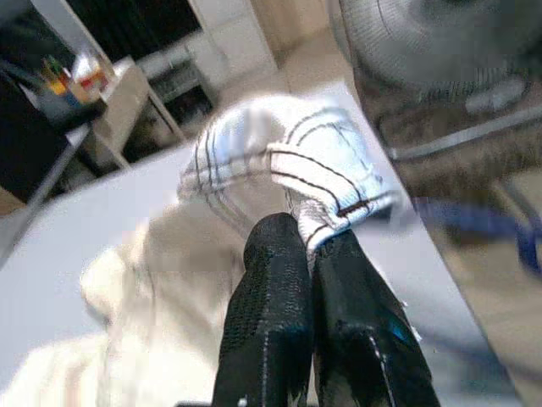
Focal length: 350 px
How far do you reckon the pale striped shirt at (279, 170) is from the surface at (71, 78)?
Approximately 126.6 cm.
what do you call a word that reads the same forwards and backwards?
a palindrome
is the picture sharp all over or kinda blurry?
it's pretty blurry, especially in the background.
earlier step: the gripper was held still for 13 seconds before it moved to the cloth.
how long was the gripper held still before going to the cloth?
it was held still for 13 seconds.
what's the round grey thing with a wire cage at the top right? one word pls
fan
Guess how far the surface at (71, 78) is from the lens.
Approximately 110.4 cm.
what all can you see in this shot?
a black gripper, pale cloth with dark stripes, a white table, a grey fan, something blue on the right and a cluttered desk in the back.
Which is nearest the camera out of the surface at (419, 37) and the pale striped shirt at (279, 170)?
The pale striped shirt at (279, 170).
